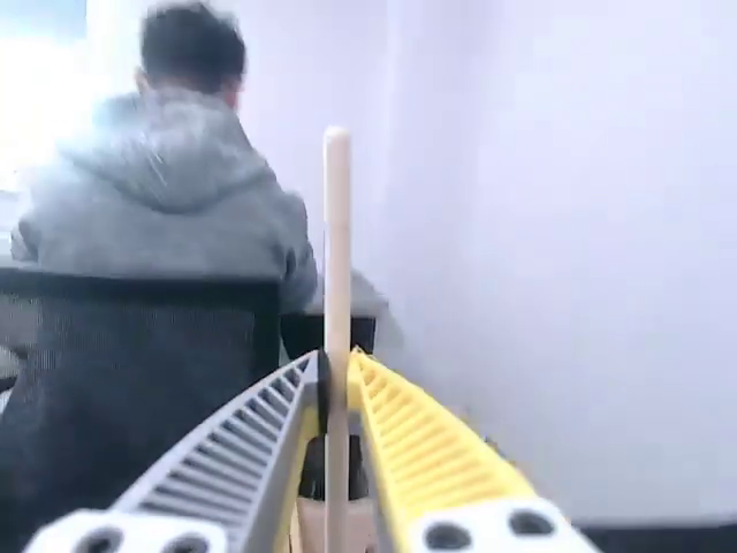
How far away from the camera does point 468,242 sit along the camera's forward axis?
139.5 cm

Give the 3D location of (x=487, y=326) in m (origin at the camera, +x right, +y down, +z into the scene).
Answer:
(0.332, 0.141, 1.319)

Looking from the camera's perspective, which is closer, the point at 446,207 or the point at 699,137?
the point at 699,137

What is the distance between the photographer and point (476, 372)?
4.544ft

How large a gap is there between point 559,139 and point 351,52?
0.757 m

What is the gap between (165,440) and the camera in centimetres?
63.1

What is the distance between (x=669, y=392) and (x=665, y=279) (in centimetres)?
17.2

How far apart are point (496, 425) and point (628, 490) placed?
1.408 ft

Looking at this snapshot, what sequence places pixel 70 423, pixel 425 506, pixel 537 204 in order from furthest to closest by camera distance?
pixel 537 204, pixel 70 423, pixel 425 506

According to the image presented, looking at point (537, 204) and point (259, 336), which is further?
point (537, 204)

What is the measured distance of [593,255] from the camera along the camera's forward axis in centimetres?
96.0

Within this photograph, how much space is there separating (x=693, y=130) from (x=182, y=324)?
76.1 centimetres

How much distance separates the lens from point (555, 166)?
105.9cm

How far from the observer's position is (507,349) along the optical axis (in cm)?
124.1

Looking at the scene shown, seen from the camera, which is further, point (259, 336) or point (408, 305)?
point (408, 305)

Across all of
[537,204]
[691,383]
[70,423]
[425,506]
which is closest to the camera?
[425,506]

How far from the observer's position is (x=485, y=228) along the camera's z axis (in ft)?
4.316

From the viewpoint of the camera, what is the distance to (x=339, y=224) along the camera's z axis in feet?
0.413

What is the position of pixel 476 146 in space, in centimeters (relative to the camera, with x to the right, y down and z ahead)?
(30.8, -31.7, 134.2)

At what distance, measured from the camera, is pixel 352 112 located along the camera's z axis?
1573 millimetres

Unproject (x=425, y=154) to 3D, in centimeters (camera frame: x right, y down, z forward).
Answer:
(20.2, -33.5, 151.6)

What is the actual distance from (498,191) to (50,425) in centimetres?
102.1

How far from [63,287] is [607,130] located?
0.883 meters
